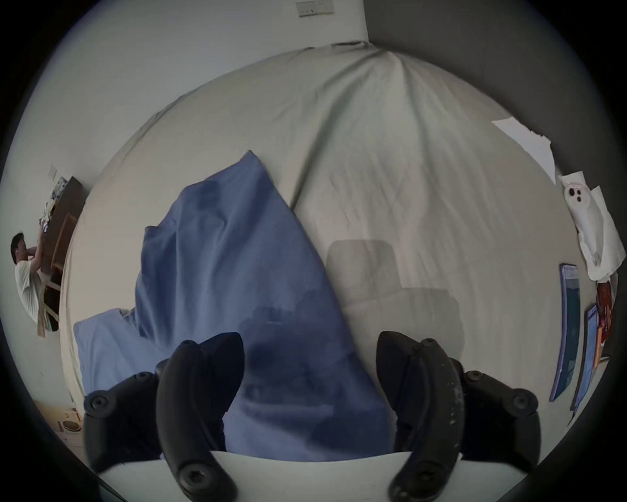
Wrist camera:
Input: Of the two, point (385, 271) and point (237, 148), which one is farther back?
Output: point (237, 148)
Input: Work out how far point (329, 221) is from the camera's viewpoint. Report lengths in millimetres.
Output: 128 millimetres
Input: What's the camera's distance to point (182, 155) (millimetres)?
Output: 213 millimetres
Input: How distant is point (329, 221) from point (445, 188) (millimetres)?
Output: 105 millimetres
Input: i need the depth for point (445, 188)
Report lengths in millimetres.
Output: 125 millimetres
Input: Need depth of point (325, 133) from the camera. Report lengths in millimetres.
Output: 167 millimetres
Input: Checking: how far is point (189, 184) from my camera right now (millimetres)?
Output: 177 millimetres
